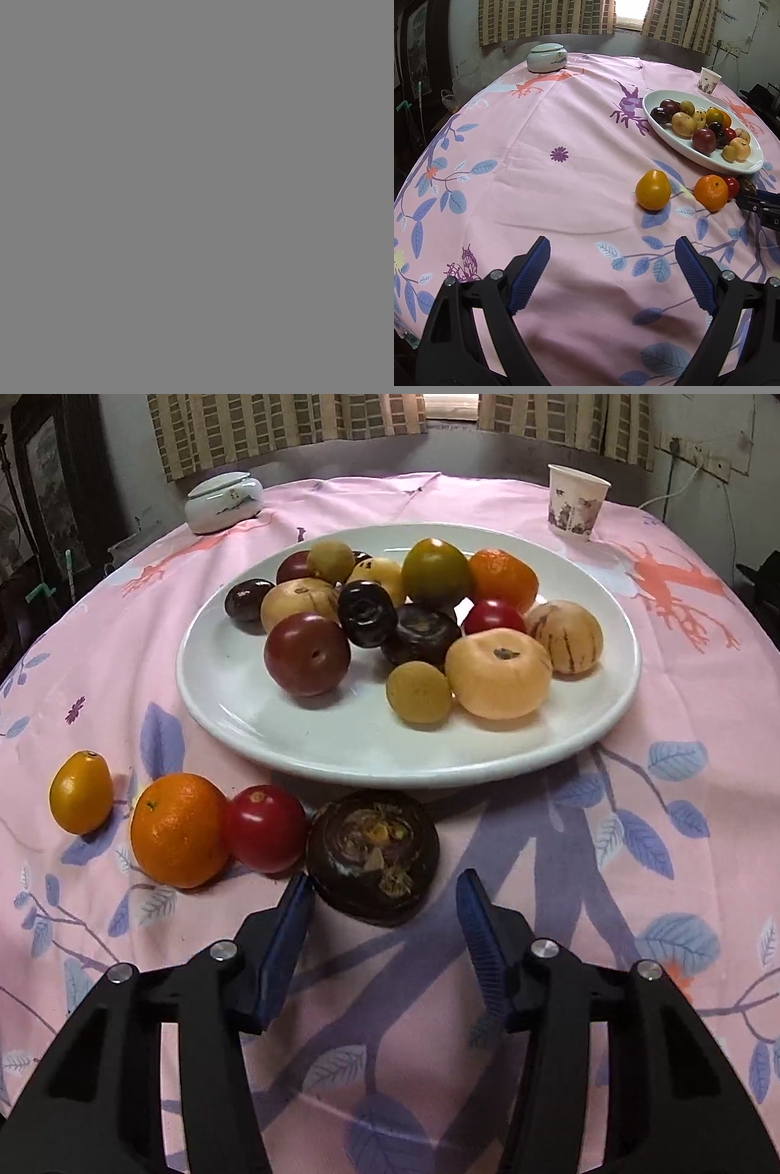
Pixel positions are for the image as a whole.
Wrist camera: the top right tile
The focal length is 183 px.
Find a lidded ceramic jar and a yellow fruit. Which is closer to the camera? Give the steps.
Lidded ceramic jar: at (546, 58), depth ≈ 42.3 cm
Yellow fruit: at (653, 190), depth ≈ 17.8 cm
Comparison: 17.8 < 42.3
Answer: yellow fruit
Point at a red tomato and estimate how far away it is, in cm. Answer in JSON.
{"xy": [732, 185], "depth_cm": 20.2}
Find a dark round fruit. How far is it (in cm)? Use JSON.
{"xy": [747, 183], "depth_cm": 21.4}
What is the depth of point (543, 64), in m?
0.435
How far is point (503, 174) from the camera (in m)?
0.203
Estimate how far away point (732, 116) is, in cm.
33.8
